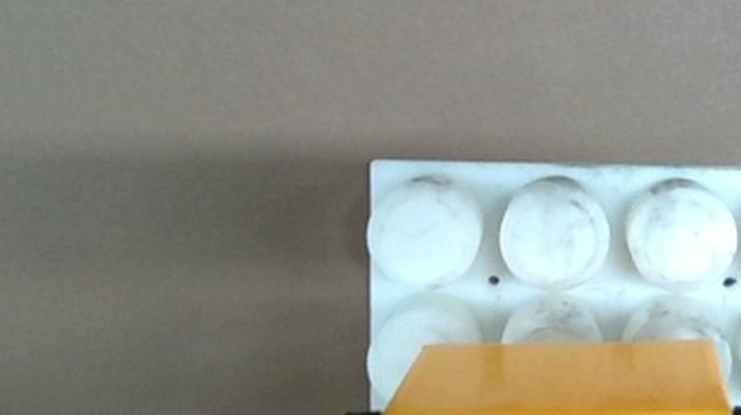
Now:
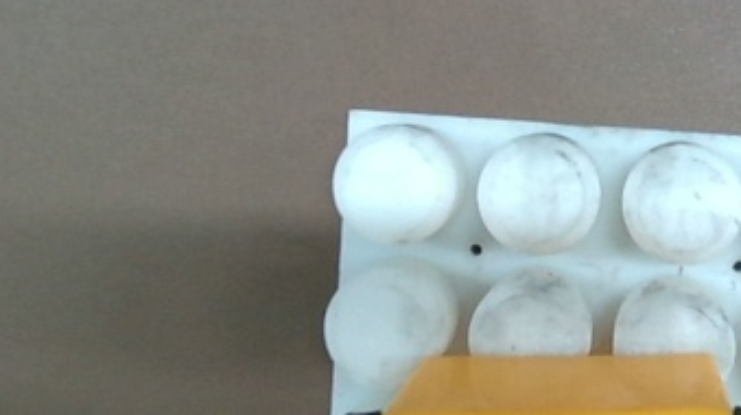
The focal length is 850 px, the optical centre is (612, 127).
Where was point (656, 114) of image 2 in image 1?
[651, 150]
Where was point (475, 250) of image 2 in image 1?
[493, 280]
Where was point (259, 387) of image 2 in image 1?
[302, 411]
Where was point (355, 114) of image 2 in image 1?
[377, 164]
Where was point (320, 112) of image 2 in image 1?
[341, 162]
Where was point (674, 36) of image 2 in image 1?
[664, 78]
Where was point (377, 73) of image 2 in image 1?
[392, 123]
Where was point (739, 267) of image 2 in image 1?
[729, 283]
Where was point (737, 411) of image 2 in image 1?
on the gripper
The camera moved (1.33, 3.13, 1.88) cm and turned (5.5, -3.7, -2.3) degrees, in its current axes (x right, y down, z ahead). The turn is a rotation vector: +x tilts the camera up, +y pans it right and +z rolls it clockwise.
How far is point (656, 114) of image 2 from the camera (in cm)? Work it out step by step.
In image 1: (651, 150)
Lens distortion: small
Without the rotation = (651, 150) rotated by (-5.5, 3.7, 2.3) degrees = (704, 235)
Disparity in y = 235 - 114 = 121 px
Pixels from centre = 235 - 127 = 108 px
Depth = (focal length × move down - pixels from centre × move ahead) / disparity = (850 × 3.13 - 108 × 1.88) / 121 = (2660.5 - 203.04) / 121 = 2457.46 / 121 = 20.3 cm
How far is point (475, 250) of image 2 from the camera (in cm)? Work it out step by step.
In image 1: (493, 280)
Lens distortion: small
Without the rotation = (493, 280) rotated by (-5.5, 3.7, 2.3) degrees = (539, 361)
Disparity in y = 361 - 250 = 111 px
Pixels from centre = 361 - 127 = 234 px
Depth = (focal length × move down - pixels from centre × move ahead) / disparity = (850 × 3.13 - 234 × 1.88) / 111 = (2660.5 - 439.92) / 111 = 2220.58 / 111 = 20.0 cm
